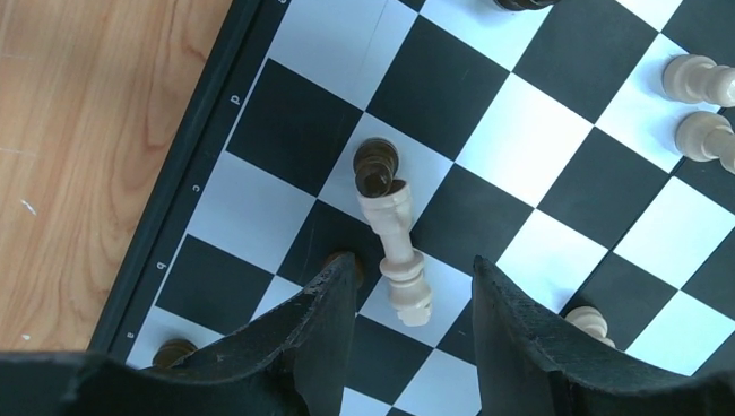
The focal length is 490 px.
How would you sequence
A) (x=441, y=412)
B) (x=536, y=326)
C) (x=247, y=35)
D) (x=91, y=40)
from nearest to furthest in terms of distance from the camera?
(x=536, y=326), (x=247, y=35), (x=91, y=40), (x=441, y=412)

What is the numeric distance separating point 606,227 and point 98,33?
0.642ft

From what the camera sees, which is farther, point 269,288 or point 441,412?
point 441,412

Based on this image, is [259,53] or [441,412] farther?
[441,412]

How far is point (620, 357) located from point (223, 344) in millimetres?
66

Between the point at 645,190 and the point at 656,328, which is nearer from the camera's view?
the point at 645,190

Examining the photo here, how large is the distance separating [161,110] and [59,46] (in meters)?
0.04

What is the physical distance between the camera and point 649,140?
0.533 ft

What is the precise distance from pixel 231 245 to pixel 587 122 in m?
0.14

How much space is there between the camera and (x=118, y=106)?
190 millimetres

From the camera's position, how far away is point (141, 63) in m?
0.18

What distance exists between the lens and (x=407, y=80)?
0.16 m

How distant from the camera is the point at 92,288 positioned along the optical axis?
0.721 feet

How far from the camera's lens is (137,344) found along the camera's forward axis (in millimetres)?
205

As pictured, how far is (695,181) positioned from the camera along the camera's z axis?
6.59 inches

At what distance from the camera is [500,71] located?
157mm

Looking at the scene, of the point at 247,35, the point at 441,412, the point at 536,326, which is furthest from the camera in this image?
the point at 441,412

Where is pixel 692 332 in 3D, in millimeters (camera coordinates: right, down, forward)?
(137, 53, 192)

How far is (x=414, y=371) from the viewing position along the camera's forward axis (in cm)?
20.4

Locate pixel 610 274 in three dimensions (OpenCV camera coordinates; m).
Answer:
(0.095, 0.026, 0.183)

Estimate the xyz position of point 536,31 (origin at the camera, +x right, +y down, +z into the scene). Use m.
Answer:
(0.054, -0.057, 0.152)

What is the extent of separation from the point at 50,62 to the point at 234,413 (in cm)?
18.3

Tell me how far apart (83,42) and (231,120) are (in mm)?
63
